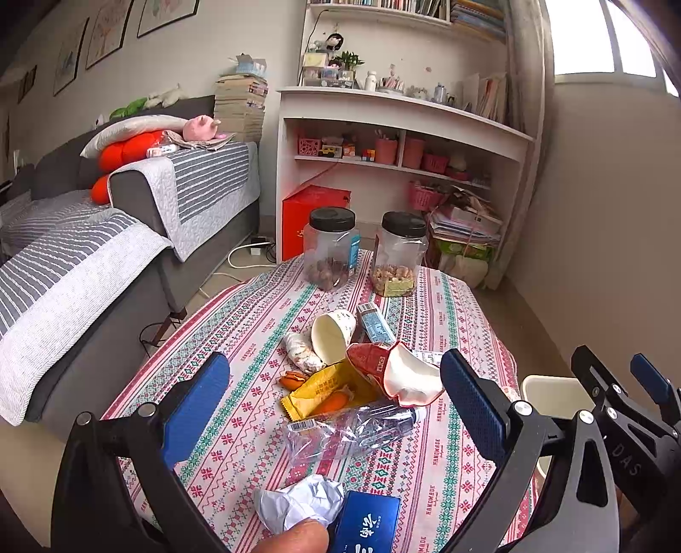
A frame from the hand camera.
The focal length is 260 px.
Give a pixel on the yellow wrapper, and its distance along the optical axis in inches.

x=326, y=389, 13.5 inches

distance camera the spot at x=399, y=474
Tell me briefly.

Somewhere near 9.9 inches.

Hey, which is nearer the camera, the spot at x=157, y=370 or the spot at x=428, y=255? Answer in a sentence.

The closer one is the spot at x=157, y=370.

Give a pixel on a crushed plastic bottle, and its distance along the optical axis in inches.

x=351, y=430, 10.7 inches

